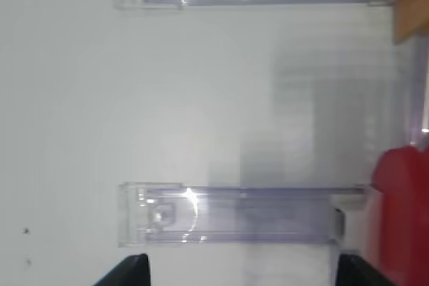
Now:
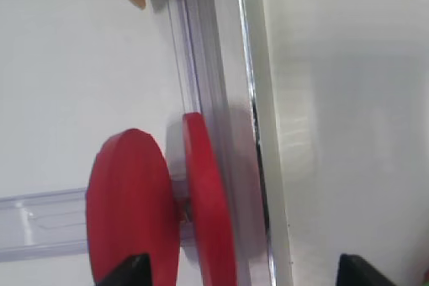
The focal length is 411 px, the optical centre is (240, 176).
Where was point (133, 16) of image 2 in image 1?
[366, 42]
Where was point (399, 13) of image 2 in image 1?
out of view
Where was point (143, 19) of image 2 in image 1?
[375, 46]
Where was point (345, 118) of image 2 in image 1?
out of view
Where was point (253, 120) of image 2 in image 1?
out of view
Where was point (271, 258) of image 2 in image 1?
out of view
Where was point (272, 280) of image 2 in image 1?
out of view
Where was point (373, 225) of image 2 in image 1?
out of view
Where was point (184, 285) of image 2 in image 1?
hidden
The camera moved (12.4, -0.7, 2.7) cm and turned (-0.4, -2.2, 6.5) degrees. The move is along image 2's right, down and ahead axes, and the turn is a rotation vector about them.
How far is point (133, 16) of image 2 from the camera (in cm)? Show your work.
Match in image 1: (366, 42)
Lens distortion: small
With the camera's turn undone = (366, 42) rotated by (0.4, 2.2, -6.5) degrees = (367, 23)
Shift in x = 367 − 133 = 234 px
Pixels from centre = 367 − 240 = 127 px
Depth = (focal length × move right − pixels from centre × move ahead) ÷ shift = (411 × 12.4 − 127 × 2.7) ÷ 234 = (5096.4 − 342.9) ÷ 234 = 4753.5 ÷ 234 = 20.3 cm
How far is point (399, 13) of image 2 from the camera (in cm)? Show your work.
Match in image 1: out of view, so can't triangulate
Estimated depth ≈ 19.2 cm
